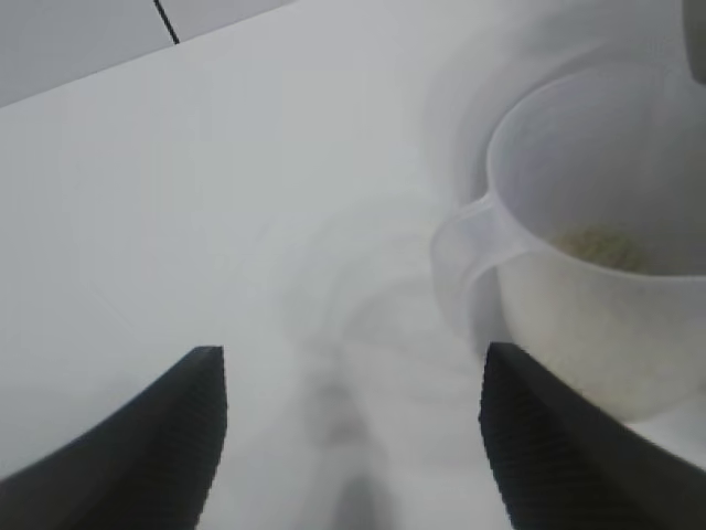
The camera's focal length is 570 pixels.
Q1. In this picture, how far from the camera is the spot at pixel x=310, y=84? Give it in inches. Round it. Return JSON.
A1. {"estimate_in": 13}

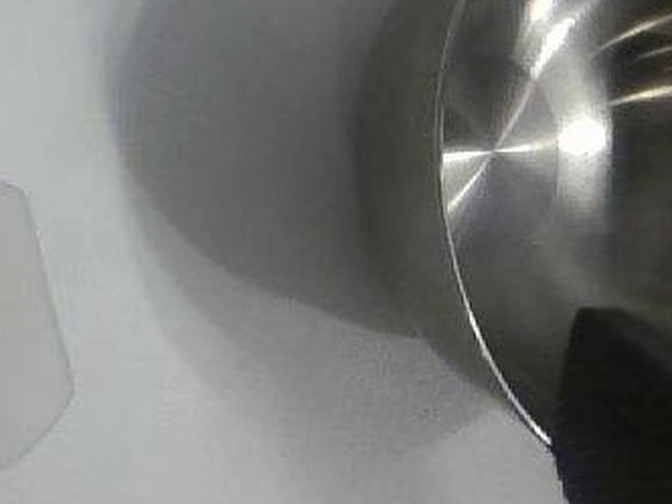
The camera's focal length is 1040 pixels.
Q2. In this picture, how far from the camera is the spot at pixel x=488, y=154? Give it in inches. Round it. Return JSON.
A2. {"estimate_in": 16}

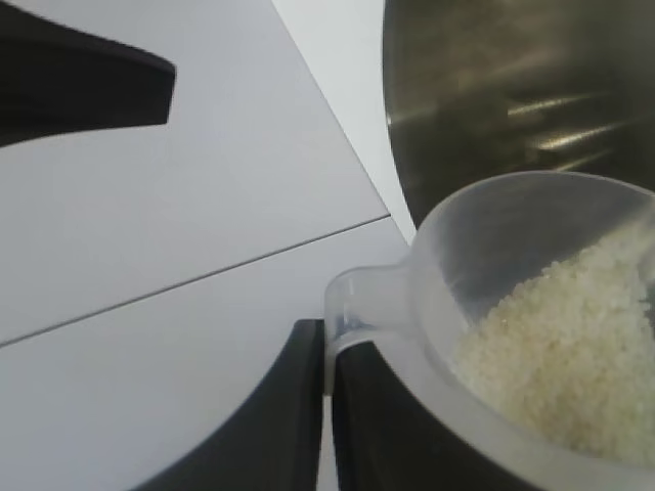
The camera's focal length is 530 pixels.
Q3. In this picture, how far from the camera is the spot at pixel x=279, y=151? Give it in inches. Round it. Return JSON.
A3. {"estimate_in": 20}

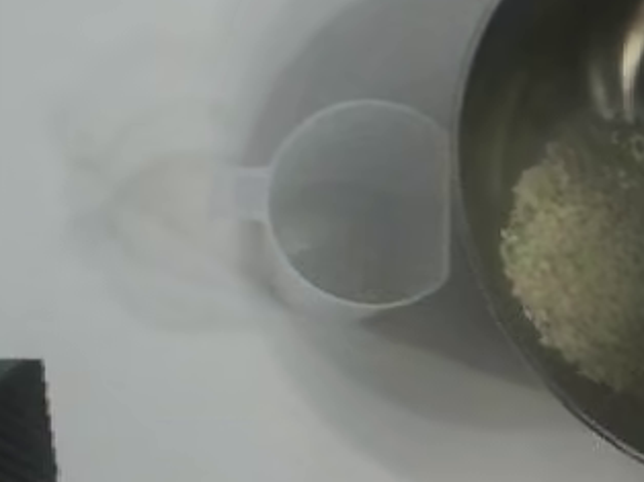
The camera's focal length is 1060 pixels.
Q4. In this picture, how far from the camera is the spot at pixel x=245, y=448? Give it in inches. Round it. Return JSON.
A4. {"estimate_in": 16}

